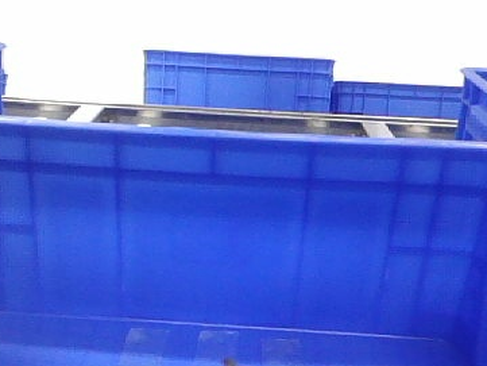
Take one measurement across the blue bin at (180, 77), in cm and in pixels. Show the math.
True span ≈ 41.6 cm
Edges: (144, 76), (330, 87)
Span in the image = √((330 − 144)² + (87 − 76)²) = 186 px
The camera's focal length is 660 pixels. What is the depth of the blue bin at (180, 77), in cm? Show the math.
Distance from the camera = focal length × true span / span in the image = 660 × 41.6 / 186 = 147.6 cm
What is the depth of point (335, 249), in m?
0.496
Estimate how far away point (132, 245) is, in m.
0.502
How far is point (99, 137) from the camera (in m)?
0.470
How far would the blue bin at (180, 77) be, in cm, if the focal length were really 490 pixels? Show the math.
Distance from the camera = focal length × true span / span in the image = 490 × 41.6 / 186 = 109.6 cm
